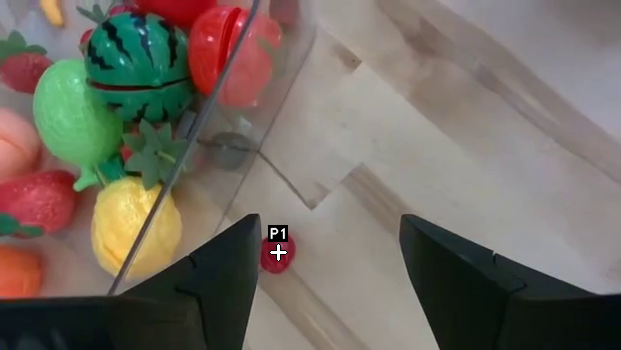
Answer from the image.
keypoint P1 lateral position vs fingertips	left by 2.8 centimetres
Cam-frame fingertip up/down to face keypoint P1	down
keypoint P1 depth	18.1 centimetres
